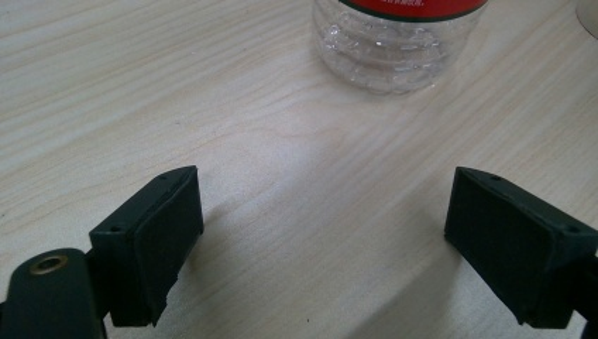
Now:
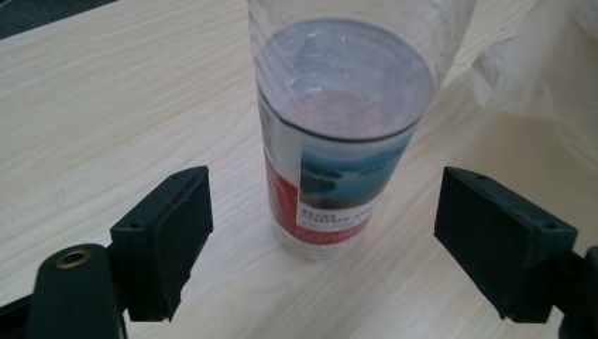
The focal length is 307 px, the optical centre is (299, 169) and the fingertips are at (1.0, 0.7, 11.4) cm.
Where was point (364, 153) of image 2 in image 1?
out of view
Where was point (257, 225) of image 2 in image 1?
[292, 56]
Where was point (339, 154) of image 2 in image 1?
out of view
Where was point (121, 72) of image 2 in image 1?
out of view
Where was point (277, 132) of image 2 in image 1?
out of view
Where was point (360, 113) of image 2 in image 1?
out of view
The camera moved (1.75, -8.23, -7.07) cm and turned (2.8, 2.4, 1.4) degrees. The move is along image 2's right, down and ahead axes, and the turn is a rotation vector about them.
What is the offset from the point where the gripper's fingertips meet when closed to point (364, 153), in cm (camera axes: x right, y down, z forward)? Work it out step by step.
Match in image 1: out of view, so can't triangulate
Depth by eye: about 10.6 cm
Right of the camera = (x - centre x) * depth / focal length = (364 - 299) * 10.6 / 307 = 2.2 cm
Down from the camera = (y - centre y) * depth / focal length = (153 - 169) * 10.6 / 307 = -0.6 cm
Offset = (right, down, depth) - fingertips = (2.2, -0.6, 10.6) - (1.0, 0.7, 11.4) = (1.2, -1.3, -0.8) cm
Between the fingers? maybe
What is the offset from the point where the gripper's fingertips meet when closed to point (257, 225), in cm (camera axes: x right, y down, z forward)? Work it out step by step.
Match in image 1: (292, 56)
Lens distortion: small
Without the rotation = (292, 56) rotated by (-2.8, -2.4, -1.4) degrees = (277, 73)
Parallax in y = 73 - 225 = -152 px
Pixels from centre = 73 - 169 = -96 px
Depth = (focal length * move down - pixels from centre * move ahead) / parallax = (307 * (-8.23) - (-96) * (-7.07)) / (-152) = (-2526.61 - 678.72) / (-152) = -3205.33 / (-152) = 21.1 cm
Right of the camera = (x - centre x) * depth / focal length = (257 - 299) * 21.1 / 307 = -2.9 cm
Down from the camera = (y - centre y) * depth / focal length = (225 - 169) * 21.1 / 307 = 3.8 cm
Offset = (right, down, depth) - fingertips = (-2.9, 3.8, 21.1) - (1.0, 0.7, 11.4) = (-3.9, 3.1, 9.7) cm
Between the fingers? no
